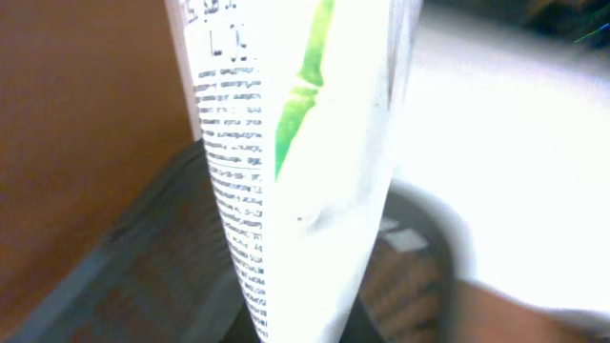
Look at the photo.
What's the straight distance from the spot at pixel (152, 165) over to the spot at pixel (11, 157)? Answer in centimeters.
18.5
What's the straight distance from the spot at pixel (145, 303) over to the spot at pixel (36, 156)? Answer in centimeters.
20.4
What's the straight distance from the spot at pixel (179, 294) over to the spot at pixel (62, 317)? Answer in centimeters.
14.8
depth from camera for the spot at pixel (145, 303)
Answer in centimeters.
29.5
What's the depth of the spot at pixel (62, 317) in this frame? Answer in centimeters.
21.3
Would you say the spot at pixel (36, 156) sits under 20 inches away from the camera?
Yes
